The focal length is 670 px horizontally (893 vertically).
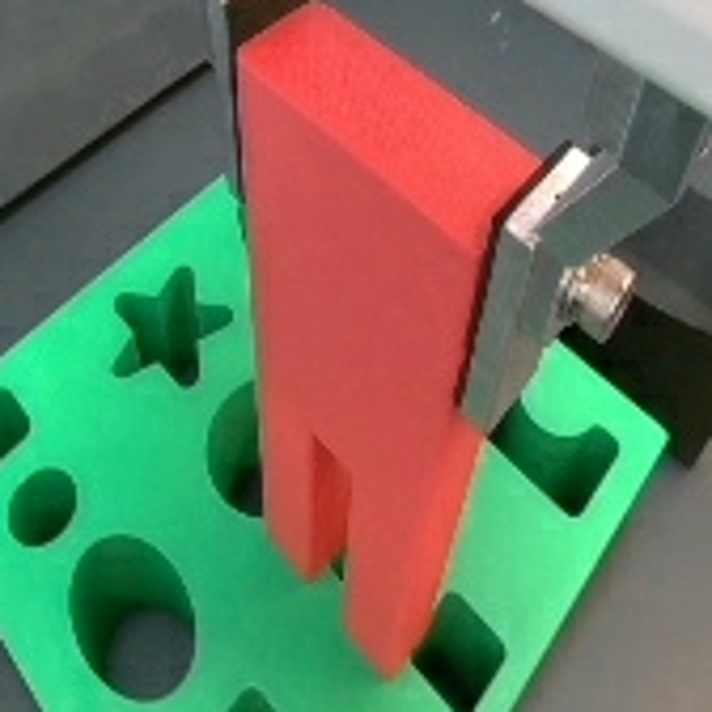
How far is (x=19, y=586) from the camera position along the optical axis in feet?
0.764

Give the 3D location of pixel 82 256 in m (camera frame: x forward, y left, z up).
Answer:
(0.386, 0.161, 0.044)

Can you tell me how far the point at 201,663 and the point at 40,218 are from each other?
0.881 feet

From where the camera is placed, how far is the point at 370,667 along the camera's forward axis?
0.740 ft

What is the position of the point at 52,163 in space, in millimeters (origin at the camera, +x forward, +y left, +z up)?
(418, 193, 92)

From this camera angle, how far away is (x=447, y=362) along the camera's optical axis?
124mm

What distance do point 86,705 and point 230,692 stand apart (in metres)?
0.048

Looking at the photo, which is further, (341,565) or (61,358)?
(61,358)

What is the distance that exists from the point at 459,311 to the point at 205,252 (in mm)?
221

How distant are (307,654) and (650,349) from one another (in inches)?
7.64

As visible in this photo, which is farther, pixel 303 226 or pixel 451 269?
pixel 303 226

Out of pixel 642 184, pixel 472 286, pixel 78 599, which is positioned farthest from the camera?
pixel 78 599

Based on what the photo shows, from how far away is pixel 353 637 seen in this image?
21.7 cm

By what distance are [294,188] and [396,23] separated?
420 millimetres

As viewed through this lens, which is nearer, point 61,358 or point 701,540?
point 61,358

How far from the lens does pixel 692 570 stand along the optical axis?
0.303m

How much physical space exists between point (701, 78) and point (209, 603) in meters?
0.206

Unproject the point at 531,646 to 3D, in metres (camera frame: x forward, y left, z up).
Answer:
(0.232, -0.062, -0.077)

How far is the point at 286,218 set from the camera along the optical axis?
0.142 meters

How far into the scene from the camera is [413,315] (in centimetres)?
12.5

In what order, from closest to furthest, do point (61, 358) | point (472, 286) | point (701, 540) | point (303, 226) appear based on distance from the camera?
1. point (472, 286)
2. point (303, 226)
3. point (61, 358)
4. point (701, 540)

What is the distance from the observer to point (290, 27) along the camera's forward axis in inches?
5.42

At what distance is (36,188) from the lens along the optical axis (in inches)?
16.33
